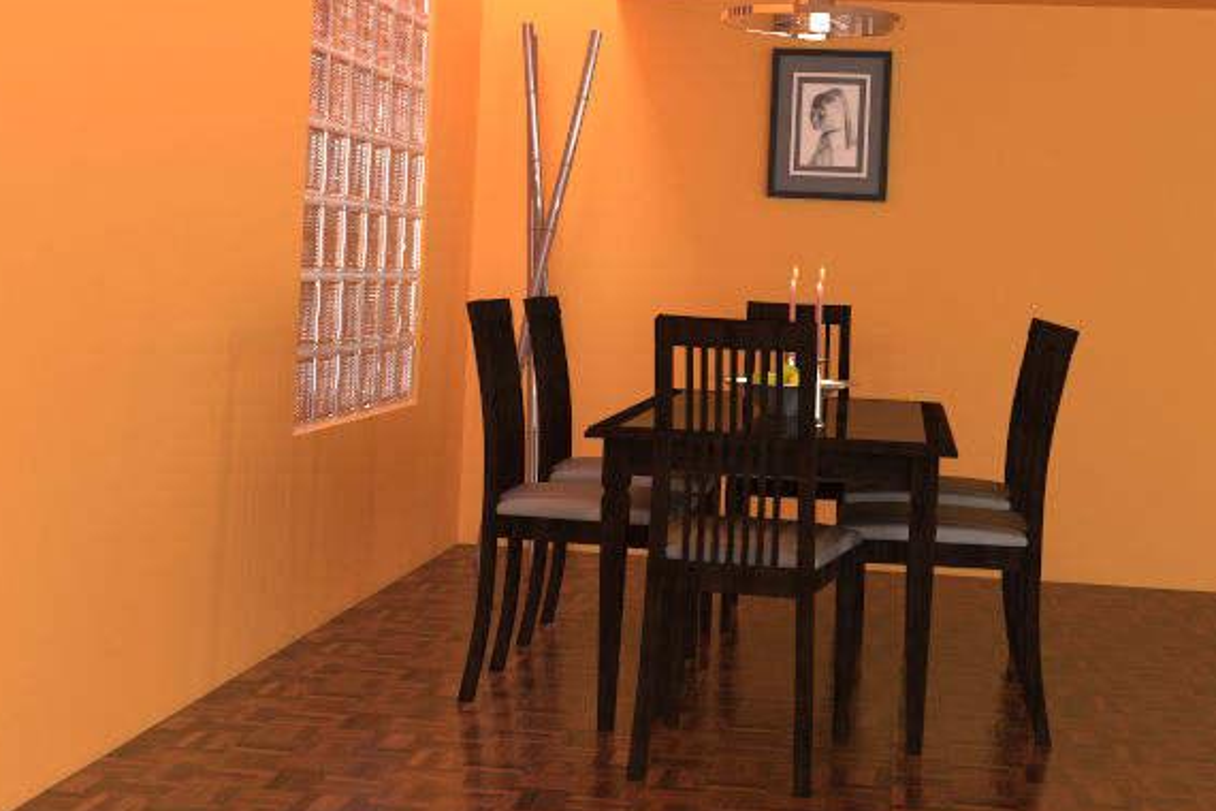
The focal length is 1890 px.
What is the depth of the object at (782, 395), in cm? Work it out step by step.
Opposite edges: (718, 378), (826, 407)
True span ≈ 24.1 cm
Span in pixels = √((826 − 718)² + (407 − 378)²) = 112 px
Depth = focal length × true span ÷ span in pixels = 1890 × 24.1 ÷ 112 = 406.7 cm
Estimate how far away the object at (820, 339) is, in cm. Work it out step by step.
Opposite edges: (821, 268), (820, 428)
True span ≈ 32.4 cm
Span in pixels = √((821 − 820)² + (428 − 268)²) = 160 px
Depth = focal length × true span ÷ span in pixels = 1890 × 32.4 ÷ 160 = 382.7 cm
